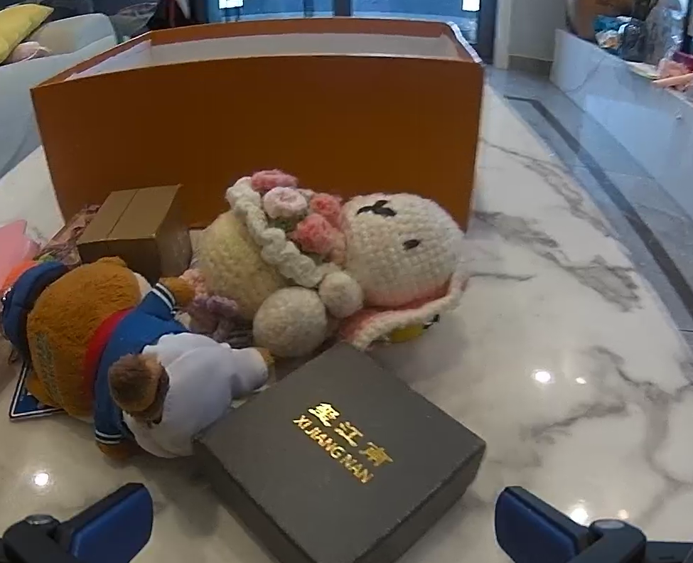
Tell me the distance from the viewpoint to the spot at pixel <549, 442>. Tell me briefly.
From where the picture was taken, the spot at pixel <549, 442> is about 219 millimeters away.
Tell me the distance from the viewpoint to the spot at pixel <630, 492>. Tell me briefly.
From where the picture was taken, the spot at pixel <630, 492> is about 194 millimeters away.
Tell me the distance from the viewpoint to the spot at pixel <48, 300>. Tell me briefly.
From where the picture was taken, the spot at pixel <48, 300> is about 210 millimeters away.
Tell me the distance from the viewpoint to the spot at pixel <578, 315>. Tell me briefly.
From where the picture was taken, the spot at pixel <578, 315> is about 293 millimeters away.
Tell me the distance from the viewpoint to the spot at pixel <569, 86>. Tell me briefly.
From where the picture was taken, the spot at pixel <569, 86> is about 2449 millimeters away.
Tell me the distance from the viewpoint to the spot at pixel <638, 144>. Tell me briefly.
From where the picture was taken, the spot at pixel <638, 144> is about 1764 millimeters away.
